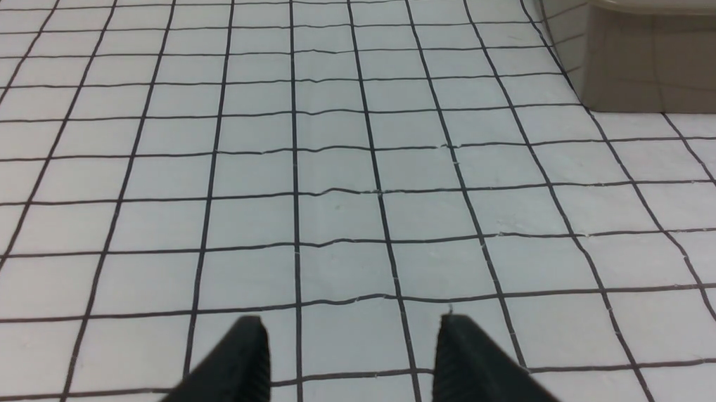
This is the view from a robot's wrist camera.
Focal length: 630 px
For this image, determine the depth of the spot at (257, 346).
(A) 4.0 in
(B) 0.4 in
(C) 0.8 in
(D) 1.8 in
A

What is the true 3D distance from the spot at (586, 95) to the spot at (451, 211)?
(A) 25.0 in
(B) 11.6 in
(C) 2.5 in
(D) 5.4 in
D

Which one is more distant from the lens: the spot at (366, 157) or the spot at (81, 310)?
(A) the spot at (366, 157)
(B) the spot at (81, 310)
A

What distance is the spot at (451, 211) from the camera at?
(A) 13.6 in
(B) 7.4 in
(C) 24.8 in
A

Measure how much further back the spot at (586, 95) is relative to the spot at (19, 292).
(A) 4.6 in
(B) 2.4 in
A

What distance is the spot at (515, 379) from the camera at?
(A) 7.6 in
(B) 3.6 in
B

